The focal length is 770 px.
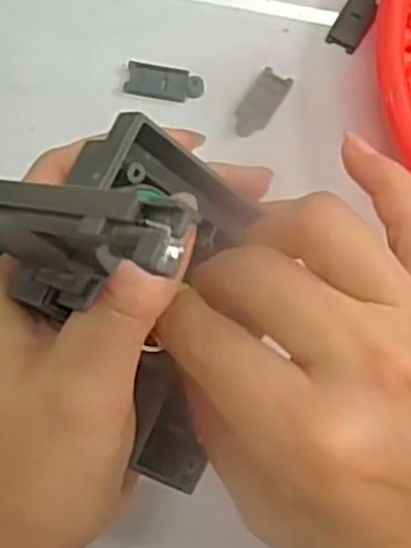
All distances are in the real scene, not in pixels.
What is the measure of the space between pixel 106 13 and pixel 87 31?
13 mm

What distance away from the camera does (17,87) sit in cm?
35.2

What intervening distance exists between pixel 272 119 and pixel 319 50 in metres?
0.046

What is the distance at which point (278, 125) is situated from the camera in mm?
350

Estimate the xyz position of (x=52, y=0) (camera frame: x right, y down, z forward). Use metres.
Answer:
(-0.075, -0.134, 0.365)

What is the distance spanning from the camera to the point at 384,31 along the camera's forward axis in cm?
33.6

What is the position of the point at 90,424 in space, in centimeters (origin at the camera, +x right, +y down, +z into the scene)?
(-2.8, 3.6, 19.3)

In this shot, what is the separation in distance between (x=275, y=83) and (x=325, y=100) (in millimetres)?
25

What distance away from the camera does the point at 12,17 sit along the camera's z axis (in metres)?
0.360

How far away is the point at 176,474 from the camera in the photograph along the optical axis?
22.7 centimetres

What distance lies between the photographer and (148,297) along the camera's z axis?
0.613ft

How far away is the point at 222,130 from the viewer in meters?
0.348

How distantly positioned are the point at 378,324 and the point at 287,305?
0.071 feet

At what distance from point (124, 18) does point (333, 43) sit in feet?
0.334

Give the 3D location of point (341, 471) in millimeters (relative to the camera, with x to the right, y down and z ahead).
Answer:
(29, 41, 171)

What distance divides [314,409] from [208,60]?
0.755 ft

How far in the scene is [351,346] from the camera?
18.0cm

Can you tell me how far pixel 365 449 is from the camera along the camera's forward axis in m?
0.171
